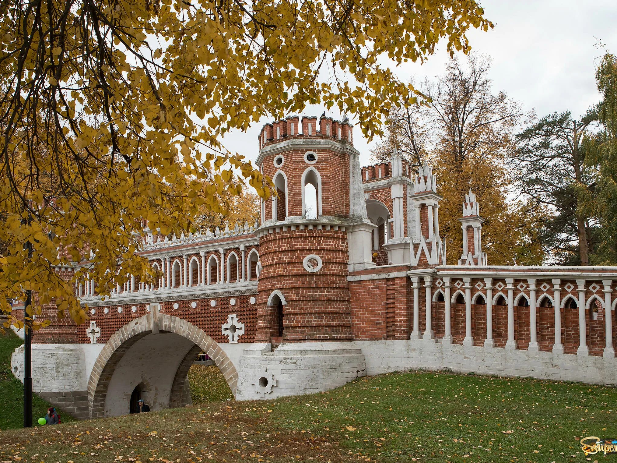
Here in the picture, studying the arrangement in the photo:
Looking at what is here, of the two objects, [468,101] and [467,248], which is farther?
[468,101]

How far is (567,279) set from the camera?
1159 centimetres

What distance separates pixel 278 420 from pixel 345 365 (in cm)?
435

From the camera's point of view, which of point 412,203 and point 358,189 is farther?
point 412,203

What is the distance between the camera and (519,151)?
3024 centimetres

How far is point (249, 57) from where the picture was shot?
19.9 ft

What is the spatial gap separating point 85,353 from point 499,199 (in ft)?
58.8

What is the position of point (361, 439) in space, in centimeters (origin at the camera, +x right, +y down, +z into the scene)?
(75, 292, 819)

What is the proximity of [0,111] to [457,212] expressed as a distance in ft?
68.1

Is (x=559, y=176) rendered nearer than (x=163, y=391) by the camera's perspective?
No

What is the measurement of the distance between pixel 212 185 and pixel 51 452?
18.5 ft

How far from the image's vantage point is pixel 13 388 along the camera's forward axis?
22488 millimetres

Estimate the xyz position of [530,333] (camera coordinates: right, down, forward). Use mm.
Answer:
(4590, 2109, 12007)

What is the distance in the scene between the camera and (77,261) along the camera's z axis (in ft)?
16.0

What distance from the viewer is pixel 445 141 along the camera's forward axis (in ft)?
84.6

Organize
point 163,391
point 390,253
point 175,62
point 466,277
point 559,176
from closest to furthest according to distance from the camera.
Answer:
point 175,62, point 466,277, point 390,253, point 163,391, point 559,176

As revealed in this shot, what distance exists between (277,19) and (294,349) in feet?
30.7

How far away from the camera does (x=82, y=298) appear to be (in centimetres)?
2211

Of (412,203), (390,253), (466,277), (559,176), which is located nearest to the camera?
(466,277)

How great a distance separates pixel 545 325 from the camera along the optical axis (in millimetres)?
11933

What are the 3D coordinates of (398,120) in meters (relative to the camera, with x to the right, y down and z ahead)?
(4.14, -5.08, 26.68)

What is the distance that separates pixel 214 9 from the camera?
469cm

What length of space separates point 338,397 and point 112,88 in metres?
8.03
